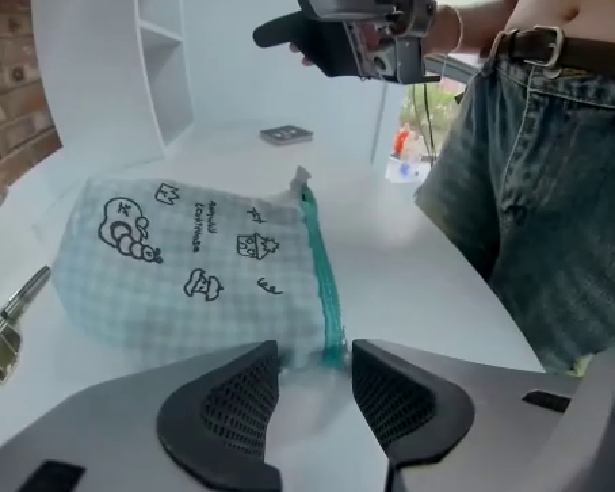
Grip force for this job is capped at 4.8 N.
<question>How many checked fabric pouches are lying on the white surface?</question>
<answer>There is one checked fabric pouch on the white surface.</answer>
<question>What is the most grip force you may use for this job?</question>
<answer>4.8 N</answer>
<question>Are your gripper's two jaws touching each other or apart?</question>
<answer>The two jaws are apart, with a gap between them.</answer>
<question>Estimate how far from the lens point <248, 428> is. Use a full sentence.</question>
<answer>From the lens, point <248, 428> is about 69mm away.</answer>
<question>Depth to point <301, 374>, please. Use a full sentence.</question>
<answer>In this image, the depth of point <301, 374> is roughly 104mm.</answer>
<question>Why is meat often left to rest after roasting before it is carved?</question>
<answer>Resting helps the meat keep more of its juices when it is cut.</answer>
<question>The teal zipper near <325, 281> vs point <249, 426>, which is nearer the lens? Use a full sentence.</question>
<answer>From the camera's viewpoint, the closer of the teal zipper near <325, 281> and point <249, 426> is point <249, 426>.</answer>
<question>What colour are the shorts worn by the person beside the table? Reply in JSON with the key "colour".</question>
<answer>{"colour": "blue"}</answer>
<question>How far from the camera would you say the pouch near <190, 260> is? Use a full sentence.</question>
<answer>The z-distance from the camera to the pouch near <190, 260> is 117mm.</answer>
